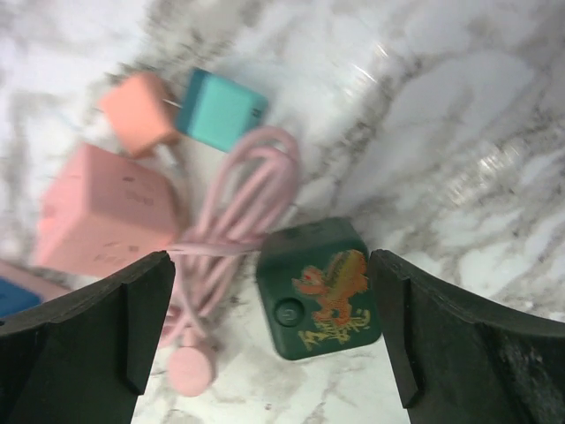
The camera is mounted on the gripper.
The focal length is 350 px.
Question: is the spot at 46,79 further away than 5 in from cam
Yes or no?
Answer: yes

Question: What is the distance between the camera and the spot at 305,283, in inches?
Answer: 6.4 in

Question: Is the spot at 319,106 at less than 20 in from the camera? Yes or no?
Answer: yes

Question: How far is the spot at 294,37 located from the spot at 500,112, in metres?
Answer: 0.129 m

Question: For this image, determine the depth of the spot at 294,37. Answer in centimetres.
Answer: 21.2 cm

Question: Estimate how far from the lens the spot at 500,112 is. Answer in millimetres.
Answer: 195 mm

